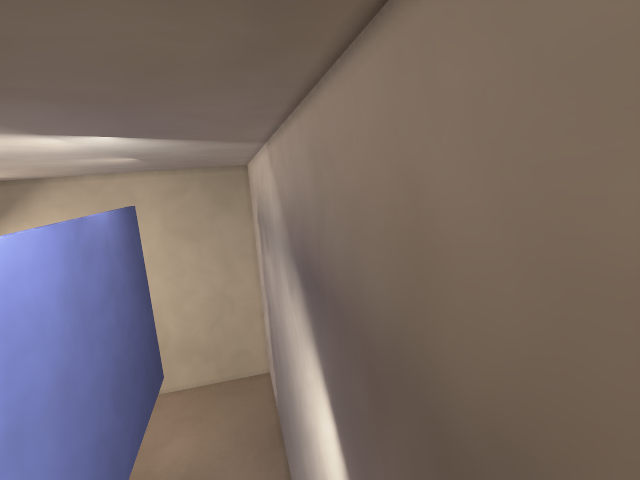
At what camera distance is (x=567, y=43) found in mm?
200

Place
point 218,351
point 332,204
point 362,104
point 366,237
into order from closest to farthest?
1. point 362,104
2. point 366,237
3. point 332,204
4. point 218,351

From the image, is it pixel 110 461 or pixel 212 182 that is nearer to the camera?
pixel 110 461

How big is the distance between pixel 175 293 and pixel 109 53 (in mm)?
3883

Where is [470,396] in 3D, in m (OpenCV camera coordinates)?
(0.143, 0.148, 0.330)

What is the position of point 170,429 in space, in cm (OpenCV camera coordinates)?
(-151.7, 192.3, 353.4)

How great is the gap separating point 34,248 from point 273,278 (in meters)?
1.256

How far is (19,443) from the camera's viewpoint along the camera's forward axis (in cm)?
120.6

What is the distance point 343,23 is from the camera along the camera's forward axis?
44.7 cm

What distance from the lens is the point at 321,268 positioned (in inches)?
34.83

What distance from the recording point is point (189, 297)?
4.058m

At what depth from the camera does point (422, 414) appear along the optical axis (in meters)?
0.431

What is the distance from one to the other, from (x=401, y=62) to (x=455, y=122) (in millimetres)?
124

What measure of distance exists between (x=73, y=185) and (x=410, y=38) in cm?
419.1

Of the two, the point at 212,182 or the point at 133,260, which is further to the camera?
the point at 212,182

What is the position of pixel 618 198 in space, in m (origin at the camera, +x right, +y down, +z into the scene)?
(0.157, -0.022, 0.183)

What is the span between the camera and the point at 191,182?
3.867 m

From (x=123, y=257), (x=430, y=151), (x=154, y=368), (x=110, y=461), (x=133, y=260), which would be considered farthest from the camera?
(x=154, y=368)

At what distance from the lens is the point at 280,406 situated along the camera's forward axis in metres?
3.156

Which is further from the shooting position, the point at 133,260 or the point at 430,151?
the point at 133,260

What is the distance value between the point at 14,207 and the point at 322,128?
4.145 m

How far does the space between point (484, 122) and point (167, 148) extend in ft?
5.692

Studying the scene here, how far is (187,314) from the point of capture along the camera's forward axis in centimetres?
408.3
